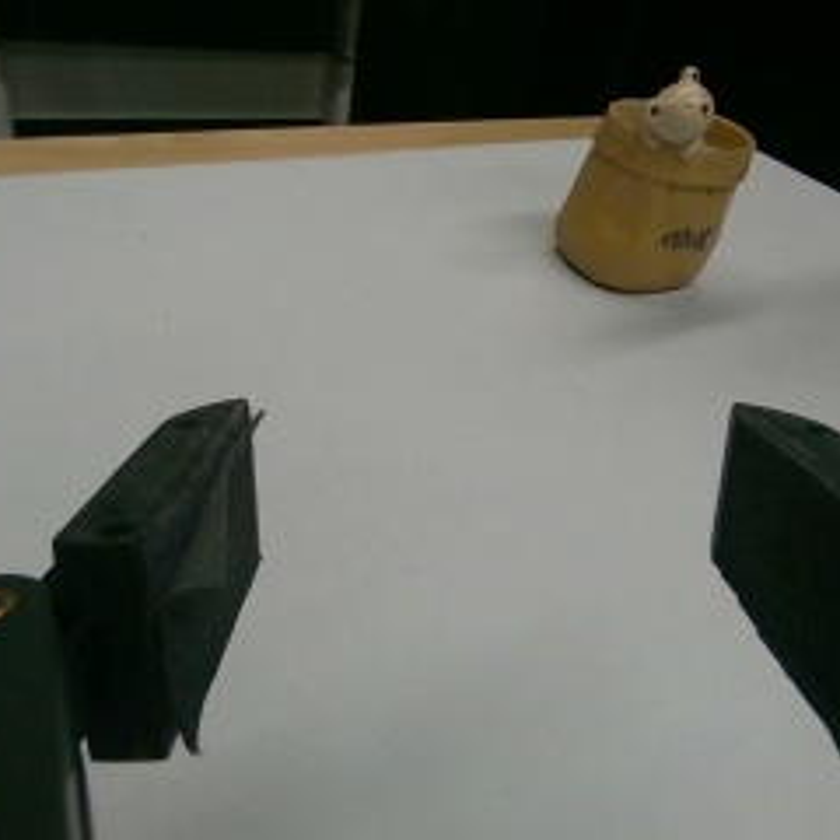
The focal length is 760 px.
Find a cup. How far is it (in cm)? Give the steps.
Pixel: (652, 197)
Edges: (610, 287), (699, 89)
Apparent size = √((699 − 610)² + (287 − 89)²) = 217 px
Actual size ≈ 9.8 cm
Distance from the camera = focal length × actual size ÷ apparent size = 760 × 9.8 ÷ 217 = 34.3 cm
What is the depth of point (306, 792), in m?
0.171
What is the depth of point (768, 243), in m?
0.491
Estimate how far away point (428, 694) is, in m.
0.196
